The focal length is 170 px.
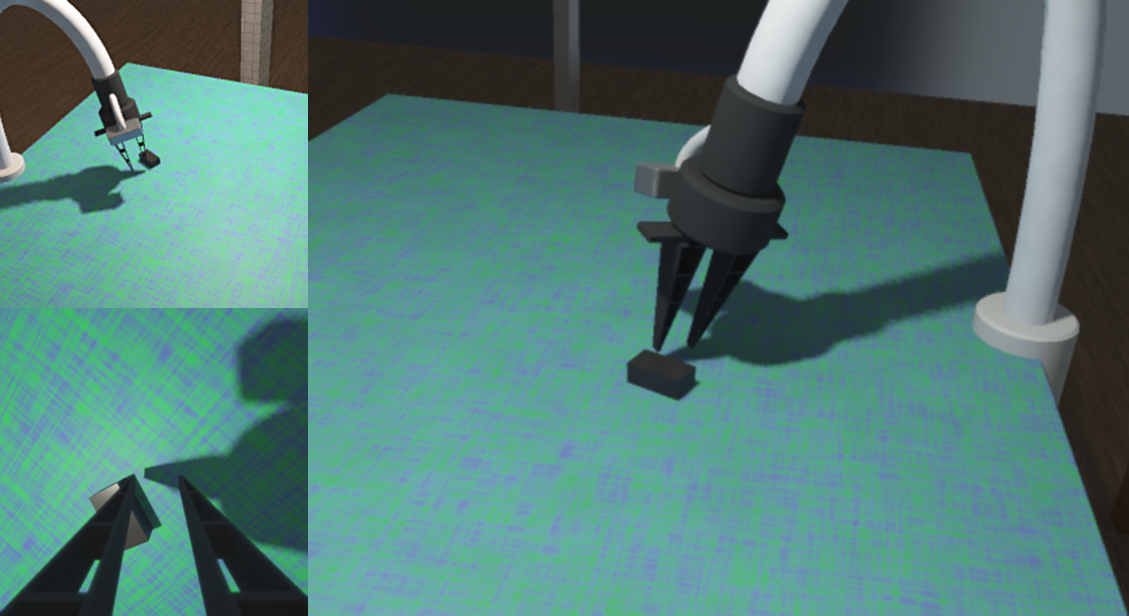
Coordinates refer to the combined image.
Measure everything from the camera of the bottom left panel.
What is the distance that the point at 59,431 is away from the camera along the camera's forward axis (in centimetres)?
13.9

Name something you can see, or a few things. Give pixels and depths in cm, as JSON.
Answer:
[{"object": "block", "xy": [138, 516], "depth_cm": 12.4}]

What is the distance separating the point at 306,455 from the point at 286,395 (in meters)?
0.041

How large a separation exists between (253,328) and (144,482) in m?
0.123

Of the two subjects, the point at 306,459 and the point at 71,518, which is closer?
the point at 306,459

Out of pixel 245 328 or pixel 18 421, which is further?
pixel 18 421

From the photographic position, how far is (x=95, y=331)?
121mm

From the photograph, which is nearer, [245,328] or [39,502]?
[245,328]

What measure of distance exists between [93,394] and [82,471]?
0.203 ft

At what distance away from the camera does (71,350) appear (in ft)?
0.415

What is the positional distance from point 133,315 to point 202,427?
0.089 m

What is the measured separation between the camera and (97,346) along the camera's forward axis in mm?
123

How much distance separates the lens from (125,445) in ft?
0.430

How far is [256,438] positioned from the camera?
114mm

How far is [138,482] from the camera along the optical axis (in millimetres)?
134

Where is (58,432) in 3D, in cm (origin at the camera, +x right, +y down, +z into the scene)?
(-7.9, -2.4, 14.0)

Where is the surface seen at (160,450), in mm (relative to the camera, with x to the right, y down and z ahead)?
(5, -8, 127)

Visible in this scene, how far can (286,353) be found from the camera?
0.103 metres
